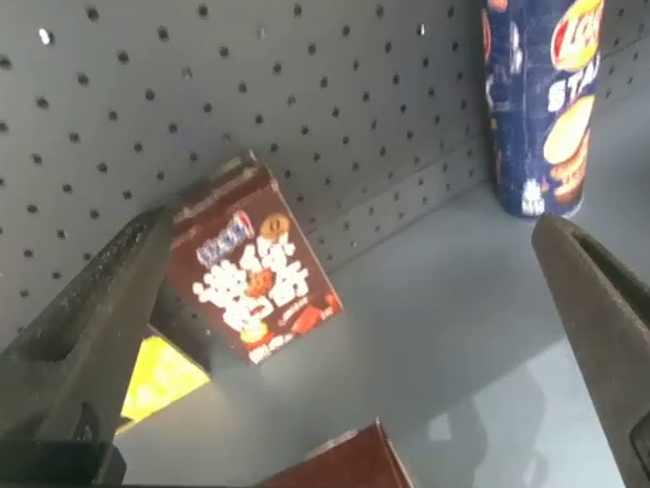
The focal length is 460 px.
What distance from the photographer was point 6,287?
0.988 feet

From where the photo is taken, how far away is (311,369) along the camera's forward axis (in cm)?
36.8

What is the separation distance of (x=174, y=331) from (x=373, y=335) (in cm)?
16.2

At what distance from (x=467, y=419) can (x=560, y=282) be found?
0.226 meters

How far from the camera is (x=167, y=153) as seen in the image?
0.299 meters

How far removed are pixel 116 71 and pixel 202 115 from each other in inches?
2.16

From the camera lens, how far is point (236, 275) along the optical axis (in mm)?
317

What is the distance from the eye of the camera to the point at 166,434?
368 millimetres

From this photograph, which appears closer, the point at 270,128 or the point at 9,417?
the point at 9,417

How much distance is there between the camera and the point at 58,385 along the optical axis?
0.072m

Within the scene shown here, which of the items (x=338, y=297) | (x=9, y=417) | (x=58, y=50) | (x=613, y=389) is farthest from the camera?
(x=338, y=297)

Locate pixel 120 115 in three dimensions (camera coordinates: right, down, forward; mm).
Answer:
(-120, -75, 272)

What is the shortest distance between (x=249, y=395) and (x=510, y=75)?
0.972 ft

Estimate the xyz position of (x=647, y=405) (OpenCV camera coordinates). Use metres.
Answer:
(0.057, 0.029, 0.083)

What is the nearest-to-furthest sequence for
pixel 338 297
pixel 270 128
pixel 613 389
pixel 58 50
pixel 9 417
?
pixel 9 417 < pixel 613 389 < pixel 58 50 < pixel 270 128 < pixel 338 297

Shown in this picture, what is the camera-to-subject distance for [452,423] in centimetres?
30.9

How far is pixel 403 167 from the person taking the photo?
384 millimetres

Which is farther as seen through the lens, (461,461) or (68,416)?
(461,461)

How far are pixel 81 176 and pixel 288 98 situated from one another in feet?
0.458

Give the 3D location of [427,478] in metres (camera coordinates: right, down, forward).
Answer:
(0.065, 0.148, 0.292)

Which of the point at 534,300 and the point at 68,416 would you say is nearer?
the point at 68,416

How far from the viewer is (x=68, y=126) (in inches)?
10.36

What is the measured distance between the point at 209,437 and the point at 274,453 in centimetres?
5.8
